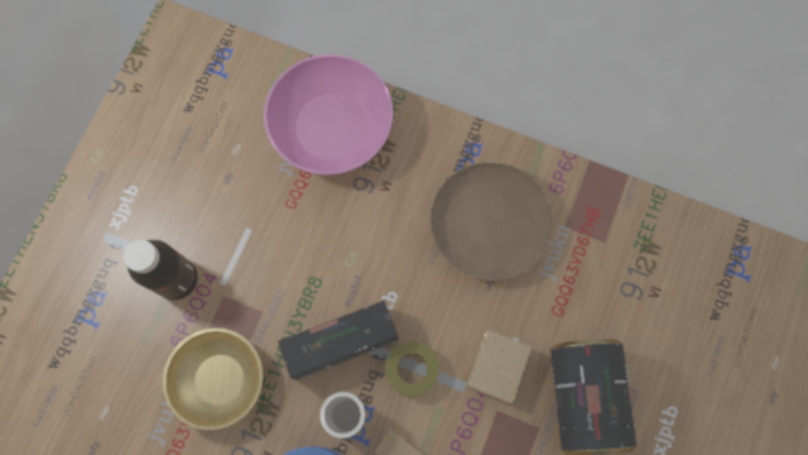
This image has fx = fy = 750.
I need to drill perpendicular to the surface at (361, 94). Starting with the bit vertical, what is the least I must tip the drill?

43°

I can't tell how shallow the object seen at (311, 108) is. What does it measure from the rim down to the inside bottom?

1.5 inches

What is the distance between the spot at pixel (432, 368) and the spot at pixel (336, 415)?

4.5 inches

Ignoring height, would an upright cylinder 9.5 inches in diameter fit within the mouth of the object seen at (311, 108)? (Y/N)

N

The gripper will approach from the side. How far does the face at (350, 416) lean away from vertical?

90°

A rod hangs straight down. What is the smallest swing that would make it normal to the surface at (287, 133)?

44°

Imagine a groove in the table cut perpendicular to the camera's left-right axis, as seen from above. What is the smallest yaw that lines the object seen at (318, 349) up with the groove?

69°

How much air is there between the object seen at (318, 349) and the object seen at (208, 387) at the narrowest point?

1.0 inches

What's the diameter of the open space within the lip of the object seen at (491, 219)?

5.3 inches

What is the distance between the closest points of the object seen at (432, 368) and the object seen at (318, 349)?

0.2 inches

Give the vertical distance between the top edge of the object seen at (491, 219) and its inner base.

0.7 inches

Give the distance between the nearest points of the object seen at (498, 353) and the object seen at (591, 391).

0.7 inches

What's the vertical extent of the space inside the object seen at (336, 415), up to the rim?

2.2 inches

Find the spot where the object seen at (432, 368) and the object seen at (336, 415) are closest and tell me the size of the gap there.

1.4 inches

